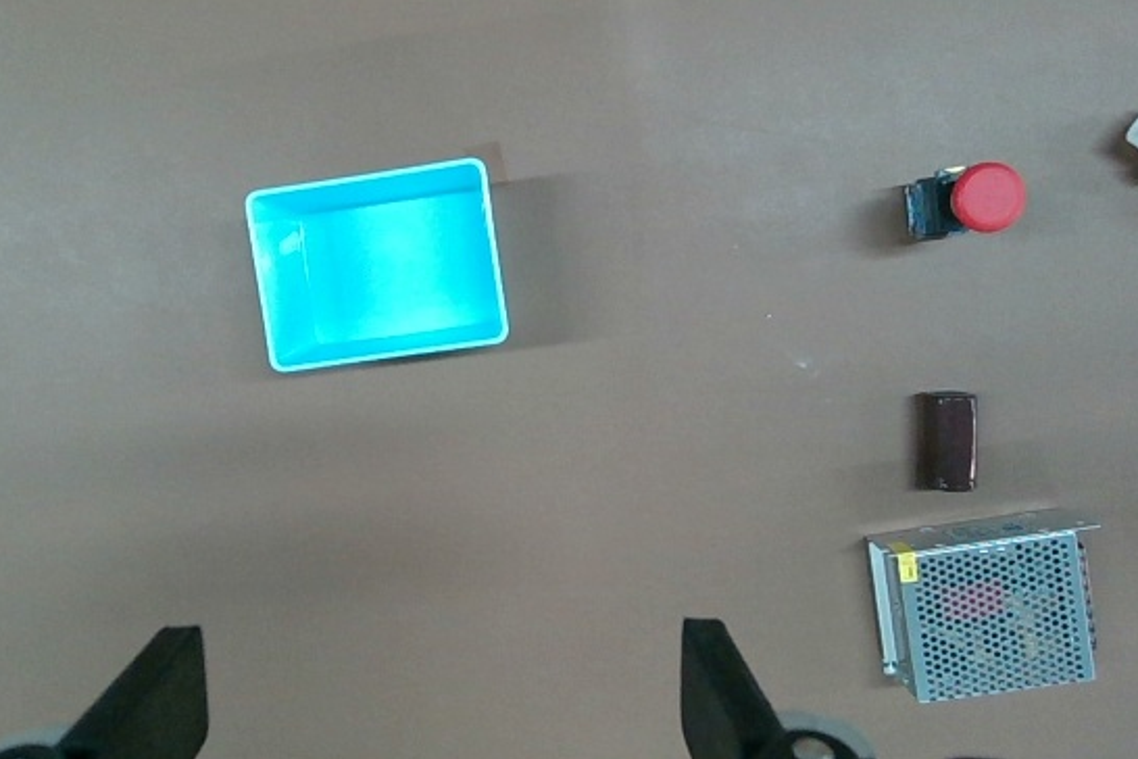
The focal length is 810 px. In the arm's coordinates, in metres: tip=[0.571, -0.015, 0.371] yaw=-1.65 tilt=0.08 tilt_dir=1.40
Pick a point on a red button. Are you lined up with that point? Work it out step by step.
Red button: at (988, 192)
Where the gripper would land: (527, 382)
Error right in the image ~ 0.262 m
Error up in the image ~ 0.113 m
Image right, in the arm's axes = (cos(yaw), sin(yaw)) = (cos(-1.65), sin(-1.65)) = (-0.079, -0.997)
Image up, in the arm's axes = (-sin(yaw), cos(yaw)) = (0.997, -0.079)
Move = error right * image right + error up * image up = 0.262 * (-0.079, -0.997) + 0.113 * (0.997, -0.079) = (0.092, -0.270) m
Goal = tip + move = (0.571, -0.015) + (0.092, -0.270) = (0.663, -0.285) m
Length of the move = sqrt(0.092**2 + (-0.270)**2) = 0.285 m
Lined up (within 0.02 m)? 0.285 >= 0.02, so no
